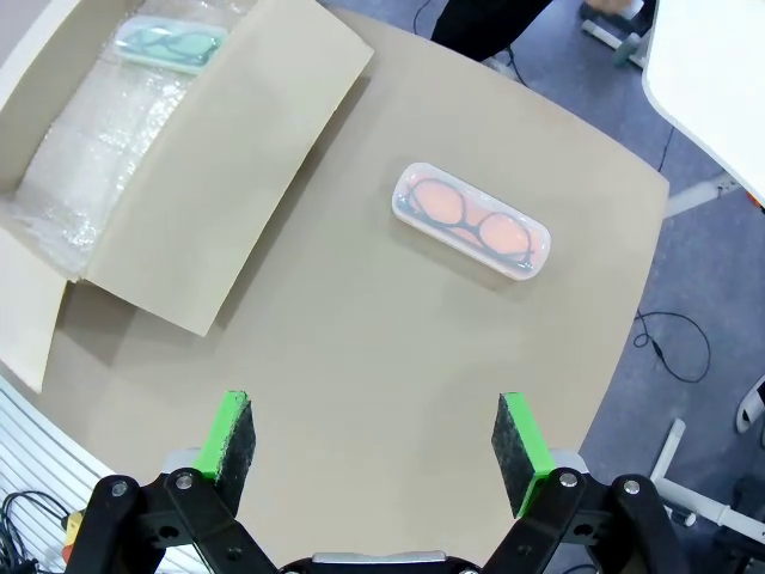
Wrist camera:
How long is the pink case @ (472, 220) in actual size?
roughly 16.7cm
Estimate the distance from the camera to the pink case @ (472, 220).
roughly 42.2cm
